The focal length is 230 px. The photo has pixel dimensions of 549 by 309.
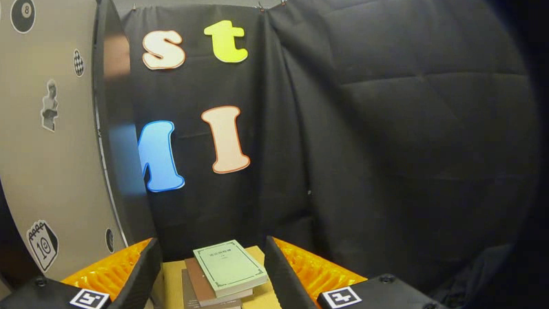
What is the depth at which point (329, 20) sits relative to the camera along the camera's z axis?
74.5 cm

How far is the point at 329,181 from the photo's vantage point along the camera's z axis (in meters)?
0.832

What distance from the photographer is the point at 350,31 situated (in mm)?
698

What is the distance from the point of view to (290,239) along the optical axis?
39.26 inches

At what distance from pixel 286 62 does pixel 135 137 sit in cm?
75.6

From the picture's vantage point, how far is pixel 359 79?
2.346 feet

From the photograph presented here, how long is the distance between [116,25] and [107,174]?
1.298ft

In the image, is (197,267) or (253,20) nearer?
(197,267)

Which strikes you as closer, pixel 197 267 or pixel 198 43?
pixel 197 267

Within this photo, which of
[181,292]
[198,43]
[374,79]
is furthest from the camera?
[198,43]

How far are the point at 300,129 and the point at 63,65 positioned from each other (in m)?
0.857

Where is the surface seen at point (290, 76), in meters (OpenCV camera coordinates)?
(0.088, -0.391, 0.944)

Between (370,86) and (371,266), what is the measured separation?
2.383 ft

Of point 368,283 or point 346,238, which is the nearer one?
point 368,283

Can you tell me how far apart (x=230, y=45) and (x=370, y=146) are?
0.792m

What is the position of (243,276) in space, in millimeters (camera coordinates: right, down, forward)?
(-62, 398, 543)

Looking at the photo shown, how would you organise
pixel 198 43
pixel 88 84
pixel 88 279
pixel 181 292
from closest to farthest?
pixel 88 279
pixel 88 84
pixel 181 292
pixel 198 43

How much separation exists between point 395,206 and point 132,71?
1.115 meters

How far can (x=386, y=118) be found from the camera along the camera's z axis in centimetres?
67.1

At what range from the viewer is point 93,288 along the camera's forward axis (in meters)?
0.056

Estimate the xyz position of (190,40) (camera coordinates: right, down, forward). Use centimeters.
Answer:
(-34.2, -59.0, 82.4)

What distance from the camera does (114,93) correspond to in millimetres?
327

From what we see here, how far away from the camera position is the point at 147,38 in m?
0.702
